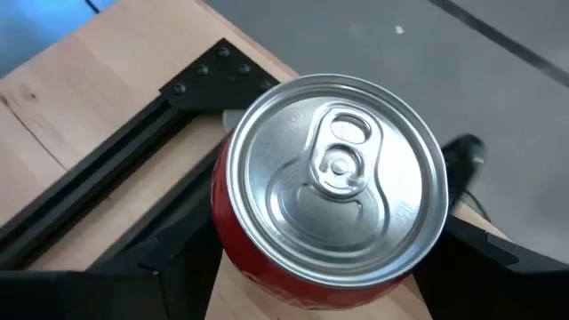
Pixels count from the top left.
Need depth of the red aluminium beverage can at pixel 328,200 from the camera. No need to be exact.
7 centimeters.

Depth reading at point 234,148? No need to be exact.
7 centimeters.

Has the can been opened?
No, the top of the can is still sealed.

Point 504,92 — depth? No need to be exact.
123 centimeters.

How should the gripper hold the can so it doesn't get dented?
Gently, by its sides

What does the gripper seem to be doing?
Grasping a drink can

